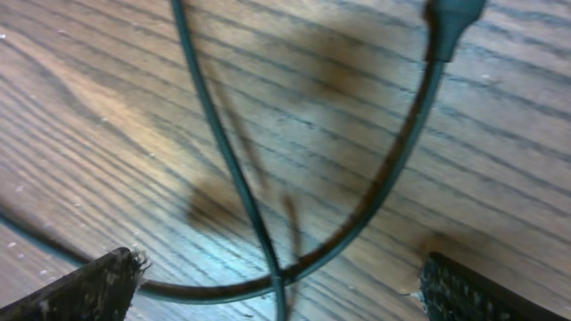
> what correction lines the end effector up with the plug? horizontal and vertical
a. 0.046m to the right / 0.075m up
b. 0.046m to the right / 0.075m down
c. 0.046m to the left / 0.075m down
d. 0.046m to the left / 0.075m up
a.
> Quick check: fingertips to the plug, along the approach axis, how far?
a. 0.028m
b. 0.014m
b.
